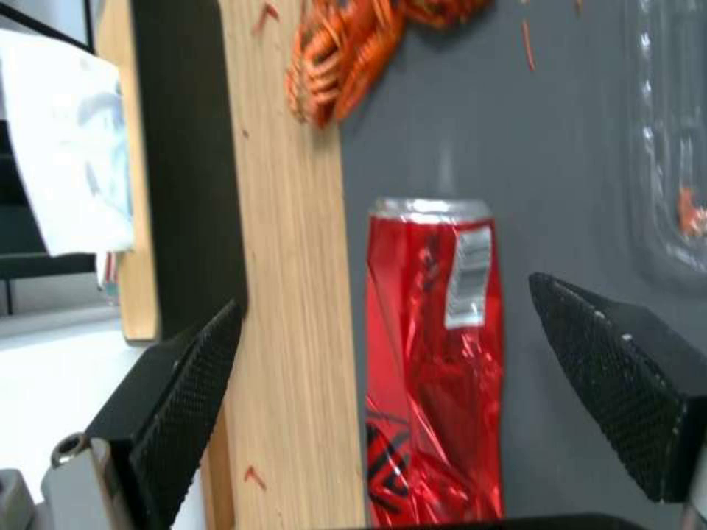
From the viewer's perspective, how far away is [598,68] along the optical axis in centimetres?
15.0

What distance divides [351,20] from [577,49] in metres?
0.121

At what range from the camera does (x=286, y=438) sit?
0.319 metres

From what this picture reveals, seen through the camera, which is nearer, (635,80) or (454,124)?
(635,80)

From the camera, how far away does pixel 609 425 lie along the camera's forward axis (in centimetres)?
8.7

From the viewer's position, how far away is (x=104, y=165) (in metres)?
0.269

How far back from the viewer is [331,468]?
0.283 metres

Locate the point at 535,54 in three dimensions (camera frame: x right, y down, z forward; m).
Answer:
(0.086, -0.074, 0.165)

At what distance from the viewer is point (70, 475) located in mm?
63

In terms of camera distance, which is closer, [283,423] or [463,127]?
[463,127]

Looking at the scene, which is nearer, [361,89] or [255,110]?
[361,89]

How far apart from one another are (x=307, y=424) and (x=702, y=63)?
11.02 inches

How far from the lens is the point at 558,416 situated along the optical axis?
171 mm

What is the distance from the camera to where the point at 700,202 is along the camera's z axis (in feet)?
0.419

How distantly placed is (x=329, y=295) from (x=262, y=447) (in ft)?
0.502

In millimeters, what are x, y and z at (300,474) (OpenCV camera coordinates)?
(-43, 135, 310)

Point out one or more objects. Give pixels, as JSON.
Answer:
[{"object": "can", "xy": [434, 354]}]

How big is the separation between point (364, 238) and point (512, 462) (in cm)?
13.1
